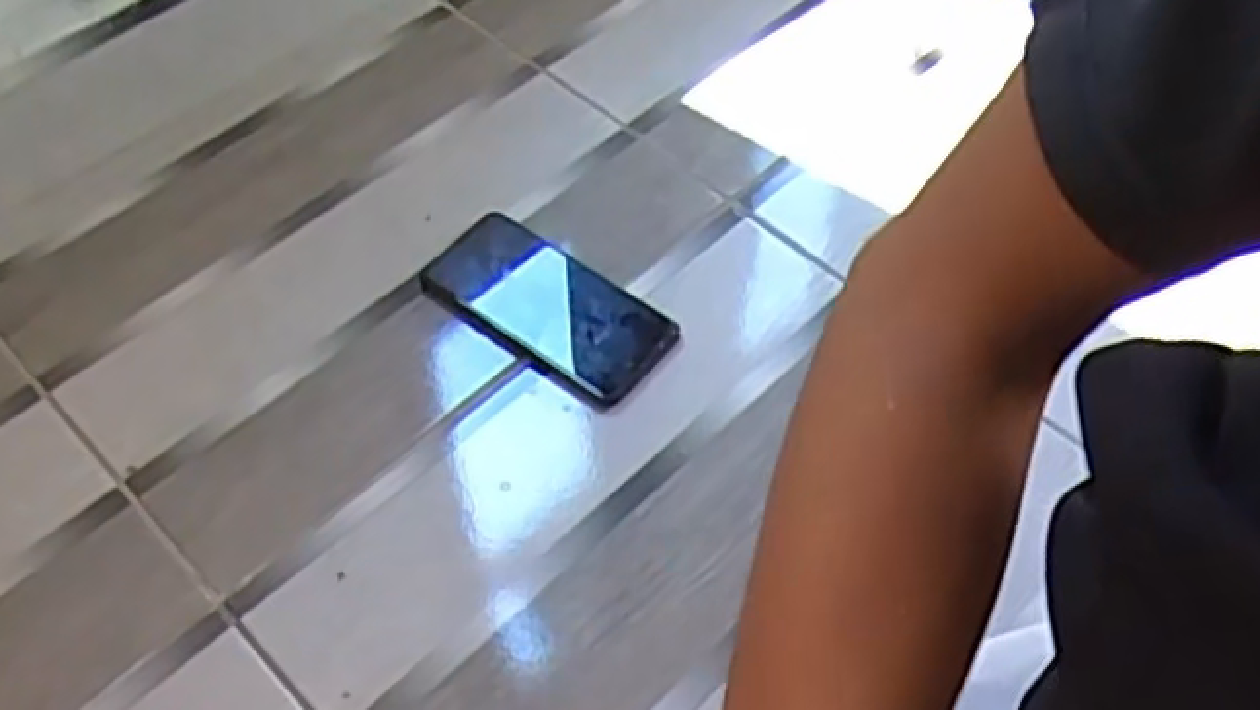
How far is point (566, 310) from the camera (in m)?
0.694
